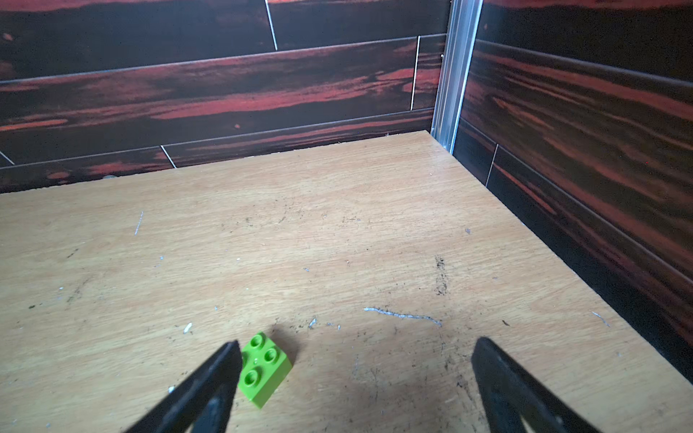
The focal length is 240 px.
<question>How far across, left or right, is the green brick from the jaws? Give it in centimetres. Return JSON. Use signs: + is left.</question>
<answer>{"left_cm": 5.9}</answer>
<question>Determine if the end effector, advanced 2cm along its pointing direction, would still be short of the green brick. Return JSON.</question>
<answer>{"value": true}</answer>
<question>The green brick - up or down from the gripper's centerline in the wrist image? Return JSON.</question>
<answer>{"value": "down"}</answer>
